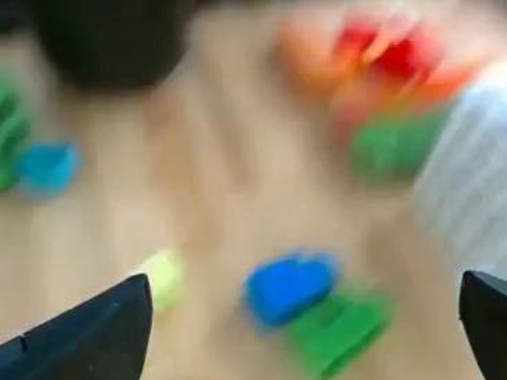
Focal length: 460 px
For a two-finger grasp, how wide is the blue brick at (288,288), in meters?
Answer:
Side to side, the width of the blue brick at (288,288) is about 0.038 meters.
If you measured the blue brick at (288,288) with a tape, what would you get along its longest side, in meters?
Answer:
Judging from the image, the blue brick at (288,288) is about 0.064 meters long.
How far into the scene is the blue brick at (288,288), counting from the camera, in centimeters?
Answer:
The blue brick at (288,288) sits 29.5 centimeters from the camera.
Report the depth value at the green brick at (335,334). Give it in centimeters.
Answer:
The green brick at (335,334) has a depth from the camera of 27.7 centimeters.
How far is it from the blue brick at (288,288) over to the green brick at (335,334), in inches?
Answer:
The green brick at (335,334) lies at a distance from the blue brick at (288,288) of about 1.7 inches.
